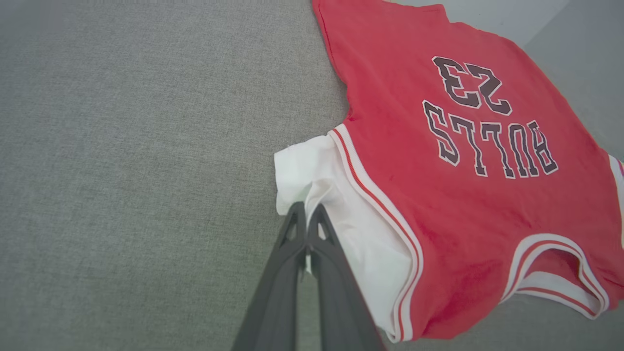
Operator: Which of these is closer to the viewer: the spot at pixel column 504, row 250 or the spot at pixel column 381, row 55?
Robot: spot at pixel column 504, row 250
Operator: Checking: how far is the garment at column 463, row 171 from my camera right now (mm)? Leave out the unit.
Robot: 206
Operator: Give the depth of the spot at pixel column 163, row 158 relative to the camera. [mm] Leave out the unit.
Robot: 171
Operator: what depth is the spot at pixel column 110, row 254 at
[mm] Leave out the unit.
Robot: 147
